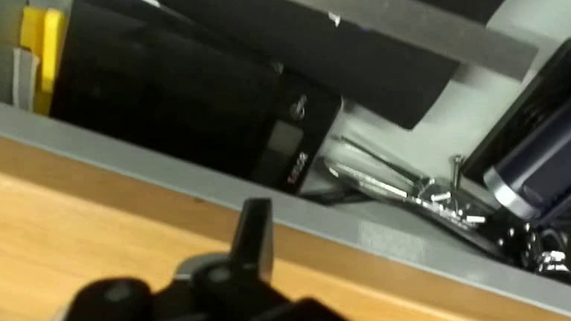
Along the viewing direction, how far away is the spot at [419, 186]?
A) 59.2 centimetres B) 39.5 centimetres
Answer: B)
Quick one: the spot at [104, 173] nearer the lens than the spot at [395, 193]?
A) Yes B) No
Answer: A)
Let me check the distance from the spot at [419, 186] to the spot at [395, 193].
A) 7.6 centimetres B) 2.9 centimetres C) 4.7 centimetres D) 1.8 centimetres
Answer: D)
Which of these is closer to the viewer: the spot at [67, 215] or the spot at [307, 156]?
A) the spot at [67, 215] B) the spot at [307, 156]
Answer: A)
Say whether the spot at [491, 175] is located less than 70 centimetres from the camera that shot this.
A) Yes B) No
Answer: A)
